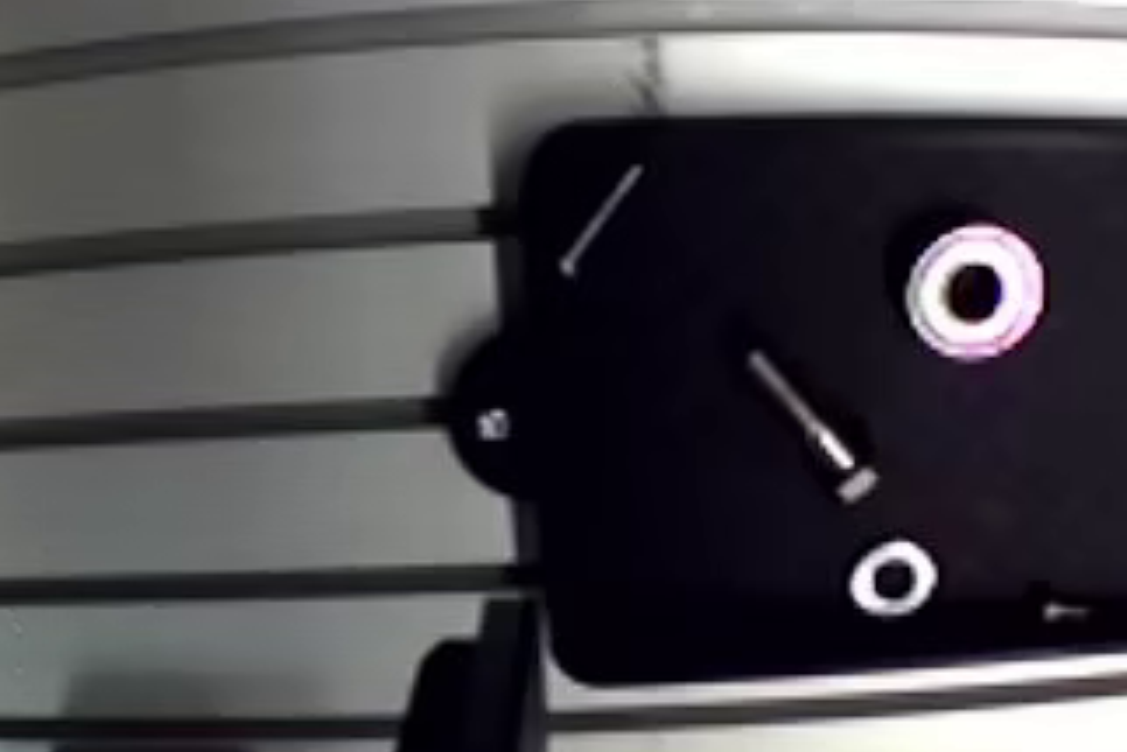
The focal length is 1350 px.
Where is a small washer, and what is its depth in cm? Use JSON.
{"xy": [974, 285], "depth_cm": 33.2}
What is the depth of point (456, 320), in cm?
33.9
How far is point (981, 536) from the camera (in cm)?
36.7
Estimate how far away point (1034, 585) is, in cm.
37.4
